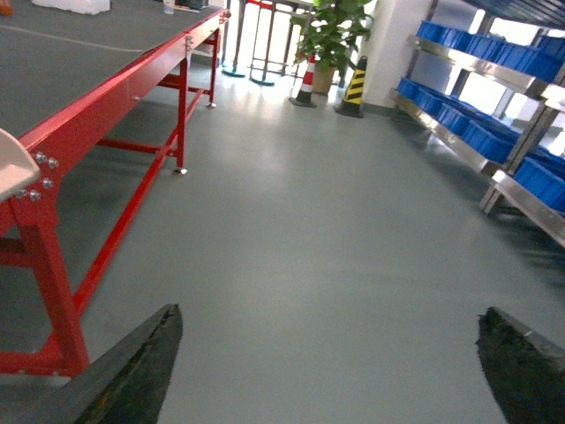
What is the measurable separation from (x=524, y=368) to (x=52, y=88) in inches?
39.24

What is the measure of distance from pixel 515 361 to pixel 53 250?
2.624 ft

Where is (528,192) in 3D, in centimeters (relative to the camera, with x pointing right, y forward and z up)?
(145.2, 214.1, 16.4)

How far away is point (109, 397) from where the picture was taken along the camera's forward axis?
0.071 metres

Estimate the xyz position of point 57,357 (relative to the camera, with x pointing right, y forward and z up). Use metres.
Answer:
(-0.640, 0.967, -0.382)

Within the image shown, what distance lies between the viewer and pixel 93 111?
0.787 m

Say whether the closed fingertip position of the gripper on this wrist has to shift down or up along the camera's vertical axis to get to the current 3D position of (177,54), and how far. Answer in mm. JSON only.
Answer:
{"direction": "up", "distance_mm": 754}

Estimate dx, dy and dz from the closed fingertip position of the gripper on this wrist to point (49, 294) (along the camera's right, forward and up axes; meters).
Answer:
(-0.523, 0.650, -0.139)

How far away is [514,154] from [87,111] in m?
2.624

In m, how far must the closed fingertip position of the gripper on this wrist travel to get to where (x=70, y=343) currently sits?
0.998

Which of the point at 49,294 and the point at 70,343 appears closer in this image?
the point at 49,294

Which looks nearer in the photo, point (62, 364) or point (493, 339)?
point (493, 339)

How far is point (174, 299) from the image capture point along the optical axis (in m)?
1.402

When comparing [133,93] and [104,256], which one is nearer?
[133,93]

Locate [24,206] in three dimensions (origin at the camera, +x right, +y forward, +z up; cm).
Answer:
(-43.5, 57.4, 2.1)

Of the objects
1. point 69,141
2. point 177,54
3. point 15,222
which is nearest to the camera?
point 15,222

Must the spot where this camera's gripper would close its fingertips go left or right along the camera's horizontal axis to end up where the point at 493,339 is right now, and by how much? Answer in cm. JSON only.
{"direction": "right", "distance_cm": 4.3}

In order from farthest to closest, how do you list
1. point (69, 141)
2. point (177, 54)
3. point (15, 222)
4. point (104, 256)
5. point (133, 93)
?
point (177, 54) → point (104, 256) → point (133, 93) → point (69, 141) → point (15, 222)

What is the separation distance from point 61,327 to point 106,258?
20.35 inches

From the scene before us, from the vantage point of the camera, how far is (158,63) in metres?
1.273

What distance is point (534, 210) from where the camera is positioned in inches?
81.70

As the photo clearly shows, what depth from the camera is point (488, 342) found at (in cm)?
10.9

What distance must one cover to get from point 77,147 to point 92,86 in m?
0.241

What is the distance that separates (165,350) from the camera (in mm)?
90

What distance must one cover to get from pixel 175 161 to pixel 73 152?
5.568ft

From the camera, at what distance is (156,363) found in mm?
86

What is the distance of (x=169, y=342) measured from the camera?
9.3 cm
